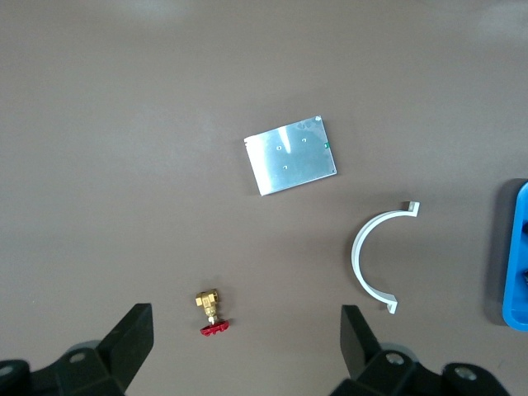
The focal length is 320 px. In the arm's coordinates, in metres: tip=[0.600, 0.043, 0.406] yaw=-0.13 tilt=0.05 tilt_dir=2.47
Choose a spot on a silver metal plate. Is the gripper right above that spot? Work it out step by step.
Silver metal plate: pixel (290, 153)
Going straight down, the gripper lands at: (270, 221)
Error right in the picture ≈ 0.035 m
Error up in the picture ≈ 0.117 m
Picture right, in the arm's axes = (cos(yaw), sin(yaw)) = (cos(-0.13), sin(-0.13)) = (0.992, -0.130)
Picture up, in the arm's axes = (-sin(yaw), cos(yaw)) = (0.130, 0.992)
Move = error right × picture right + error up × picture up = 0.035 × (0.992, -0.130) + 0.117 × (0.130, 0.992) = (0.050, 0.112) m
Goal = tip + move = (0.600, 0.043) + (0.050, 0.112) = (0.650, 0.155) m
Length of the move = √(0.050² + 0.112²) = 0.123 m
Lined up (within 0.02 m)? 0.123 ≥ 0.02, so no
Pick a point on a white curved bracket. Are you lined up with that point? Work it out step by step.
White curved bracket: pixel (356, 254)
Going straight down, the gripper lands at: (270, 221)
Error right in the picture ≈ 0.147 m
Error up in the picture ≈ -0.055 m
Picture right, in the arm's axes = (cos(yaw), sin(yaw)) = (cos(-0.13), sin(-0.13)) = (0.992, -0.130)
Picture up, in the arm's axes = (-sin(yaw), cos(yaw)) = (0.130, 0.992)
Move = error right × picture right + error up × picture up = 0.147 × (0.992, -0.130) + (-0.055) × (0.130, 0.992) = (0.139, -0.074) m
Goal = tip + move = (0.600, 0.043) + (0.139, -0.074) = (0.739, -0.031) m
Length of the move = √(0.139² + (-0.074)²) = 0.157 m
Lined up (within 0.02 m)? 0.157 ≥ 0.02, so no
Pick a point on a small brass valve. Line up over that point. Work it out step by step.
Small brass valve: pixel (209, 304)
Going straight down, the gripper lands at: (270, 221)
Error right in the picture ≈ -0.111 m
Error up in the picture ≈ -0.145 m
Picture right, in the arm's axes = (cos(yaw), sin(yaw)) = (cos(-0.13), sin(-0.13)) = (0.992, -0.130)
Picture up, in the arm's axes = (-sin(yaw), cos(yaw)) = (0.130, 0.992)
Move = error right × picture right + error up × picture up = -0.111 × (0.992, -0.130) + (-0.145) × (0.130, 0.992) = (-0.129, -0.129) m
Goal = tip + move = (0.600, 0.043) + (-0.129, -0.129) = (0.471, -0.086) m
Length of the move = √((-0.129)² + (-0.129)²) = 0.182 m
Already lined up (within 0.02 m)? 0.182 ≥ 0.02, so no
